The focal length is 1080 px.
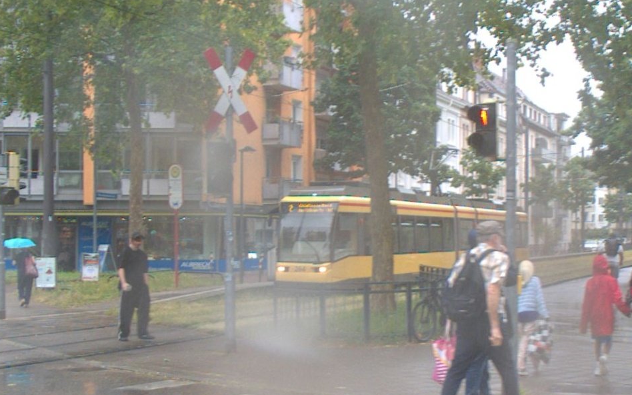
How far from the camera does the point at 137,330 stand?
61.7 ft

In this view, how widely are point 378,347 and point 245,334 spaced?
128 inches

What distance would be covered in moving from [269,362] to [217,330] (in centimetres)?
544

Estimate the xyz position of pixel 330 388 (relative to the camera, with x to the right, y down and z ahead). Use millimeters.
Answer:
(162, 2067, 12190)

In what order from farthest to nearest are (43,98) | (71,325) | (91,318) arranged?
(43,98) → (91,318) → (71,325)

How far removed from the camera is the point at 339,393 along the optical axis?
37.7 feet

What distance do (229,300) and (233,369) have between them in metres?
16.5

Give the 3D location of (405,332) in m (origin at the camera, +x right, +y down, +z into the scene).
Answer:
(1.48, 2.13, 17.72)

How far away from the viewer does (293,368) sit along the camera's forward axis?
14165 millimetres

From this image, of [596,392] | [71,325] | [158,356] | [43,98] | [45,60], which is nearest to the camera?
[596,392]

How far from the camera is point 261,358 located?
1572 centimetres

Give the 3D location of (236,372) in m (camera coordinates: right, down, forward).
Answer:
(-1.01, 2.14, 13.73)

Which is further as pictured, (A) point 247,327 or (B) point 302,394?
(A) point 247,327

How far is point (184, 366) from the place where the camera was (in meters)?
14.4

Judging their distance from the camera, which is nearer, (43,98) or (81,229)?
(43,98)

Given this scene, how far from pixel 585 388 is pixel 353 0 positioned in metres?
9.88

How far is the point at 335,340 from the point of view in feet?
57.5

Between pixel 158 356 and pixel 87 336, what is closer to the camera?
pixel 158 356

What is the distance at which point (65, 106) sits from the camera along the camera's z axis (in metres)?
36.5

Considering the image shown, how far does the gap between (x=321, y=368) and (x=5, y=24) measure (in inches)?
831

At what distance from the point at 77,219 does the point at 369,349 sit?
3325 centimetres

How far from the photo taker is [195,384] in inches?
499

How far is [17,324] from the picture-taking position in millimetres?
23647
